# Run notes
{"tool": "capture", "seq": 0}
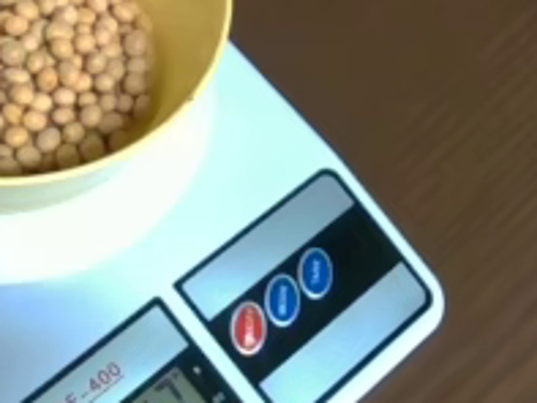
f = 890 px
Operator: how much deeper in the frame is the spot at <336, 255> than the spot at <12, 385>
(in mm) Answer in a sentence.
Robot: That's about 53 mm.
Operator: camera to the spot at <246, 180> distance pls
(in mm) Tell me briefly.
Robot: About 286 mm from the camera.
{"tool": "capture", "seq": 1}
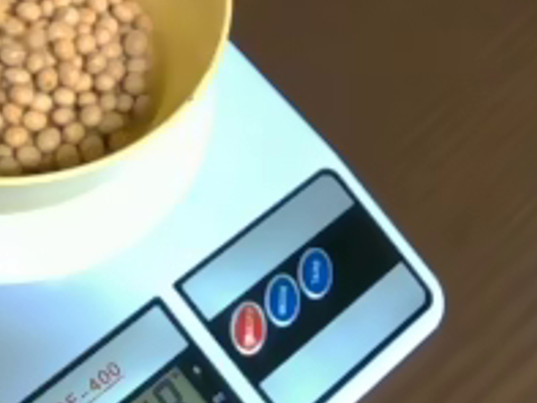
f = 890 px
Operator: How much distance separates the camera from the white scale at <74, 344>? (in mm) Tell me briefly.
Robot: Estimated at 245 mm.
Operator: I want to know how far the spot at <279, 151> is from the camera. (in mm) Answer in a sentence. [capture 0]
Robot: Its depth is about 294 mm.
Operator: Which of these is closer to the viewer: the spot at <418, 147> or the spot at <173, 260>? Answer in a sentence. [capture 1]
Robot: The spot at <173, 260> is nearer the lens.
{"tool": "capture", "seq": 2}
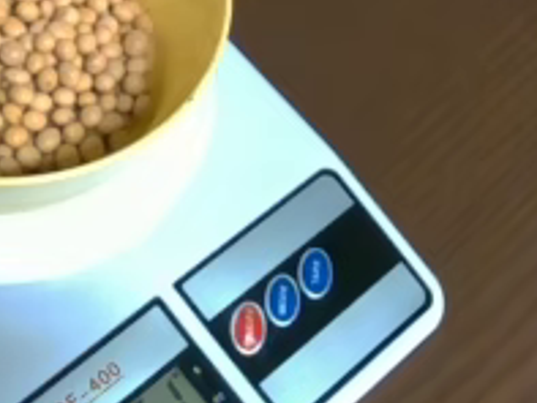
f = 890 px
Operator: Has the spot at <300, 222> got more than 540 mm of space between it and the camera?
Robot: no
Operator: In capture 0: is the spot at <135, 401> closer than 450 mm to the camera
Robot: yes
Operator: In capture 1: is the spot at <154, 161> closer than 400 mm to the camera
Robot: yes
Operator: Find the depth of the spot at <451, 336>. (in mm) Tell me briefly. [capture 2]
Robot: 306 mm.
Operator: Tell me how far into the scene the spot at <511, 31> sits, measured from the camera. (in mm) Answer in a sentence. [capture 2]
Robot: It's about 375 mm away.
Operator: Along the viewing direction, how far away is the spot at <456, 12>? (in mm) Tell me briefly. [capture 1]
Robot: Maybe 371 mm.
